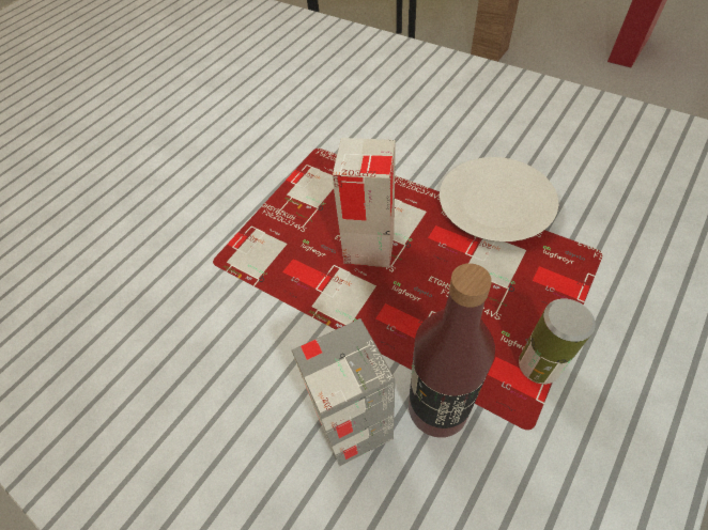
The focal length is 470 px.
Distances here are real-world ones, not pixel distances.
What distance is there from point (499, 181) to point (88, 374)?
72.4cm

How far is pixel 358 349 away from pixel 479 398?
250 mm

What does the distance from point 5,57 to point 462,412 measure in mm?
1422

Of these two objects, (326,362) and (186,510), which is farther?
(186,510)

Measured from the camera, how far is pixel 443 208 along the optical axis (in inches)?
30.61

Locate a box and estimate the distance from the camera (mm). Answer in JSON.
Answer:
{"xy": [366, 200], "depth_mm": 621}

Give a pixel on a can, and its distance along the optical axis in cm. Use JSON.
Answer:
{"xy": [556, 340], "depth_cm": 52.5}

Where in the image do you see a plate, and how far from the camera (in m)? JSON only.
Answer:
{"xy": [498, 199], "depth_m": 0.803}

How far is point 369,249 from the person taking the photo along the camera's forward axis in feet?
2.326

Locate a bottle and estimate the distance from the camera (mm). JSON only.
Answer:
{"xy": [451, 356], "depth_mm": 423}

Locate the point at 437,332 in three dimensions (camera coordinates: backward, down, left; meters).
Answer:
(-0.424, 0.061, -0.075)

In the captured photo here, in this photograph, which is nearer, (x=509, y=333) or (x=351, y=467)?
(x=351, y=467)

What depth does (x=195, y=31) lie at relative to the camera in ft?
3.951

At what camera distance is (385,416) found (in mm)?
501

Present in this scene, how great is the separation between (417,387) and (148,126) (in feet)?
2.694

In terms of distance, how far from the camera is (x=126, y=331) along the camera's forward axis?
0.703 metres

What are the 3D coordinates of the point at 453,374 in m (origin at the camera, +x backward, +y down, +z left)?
(-0.433, 0.100, -0.091)

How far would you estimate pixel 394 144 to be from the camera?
0.616 meters

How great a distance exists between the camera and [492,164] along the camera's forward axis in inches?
32.88

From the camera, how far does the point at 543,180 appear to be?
80.2 cm

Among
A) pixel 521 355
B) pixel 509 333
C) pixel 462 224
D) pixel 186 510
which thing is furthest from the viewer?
pixel 462 224
